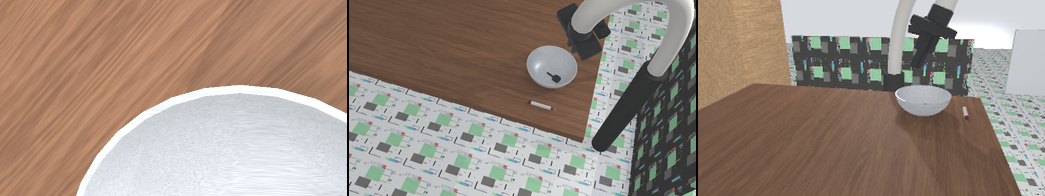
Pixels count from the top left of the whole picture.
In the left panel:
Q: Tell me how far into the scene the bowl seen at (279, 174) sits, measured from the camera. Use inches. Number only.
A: 8.3
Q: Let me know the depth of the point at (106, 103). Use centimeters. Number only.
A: 25.3
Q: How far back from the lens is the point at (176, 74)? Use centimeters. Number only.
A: 23.4
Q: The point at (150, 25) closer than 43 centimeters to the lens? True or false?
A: true
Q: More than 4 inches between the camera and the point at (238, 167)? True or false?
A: true
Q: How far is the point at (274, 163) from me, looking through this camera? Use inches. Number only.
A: 8.3
